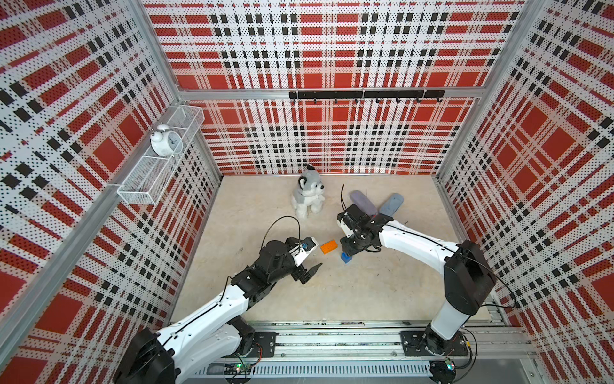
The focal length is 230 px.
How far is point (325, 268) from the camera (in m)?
0.920
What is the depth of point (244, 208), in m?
1.105
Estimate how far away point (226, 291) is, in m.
0.552
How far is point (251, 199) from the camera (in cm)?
116.0
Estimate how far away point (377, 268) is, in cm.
91.6
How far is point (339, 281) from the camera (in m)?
0.889
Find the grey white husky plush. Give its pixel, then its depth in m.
(308, 197), 1.003 m
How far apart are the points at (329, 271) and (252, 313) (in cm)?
31.0
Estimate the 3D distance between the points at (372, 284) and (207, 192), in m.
0.895
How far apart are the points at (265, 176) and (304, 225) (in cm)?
41.1
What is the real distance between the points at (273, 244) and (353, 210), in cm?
25.1
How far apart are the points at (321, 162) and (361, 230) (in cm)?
66.1
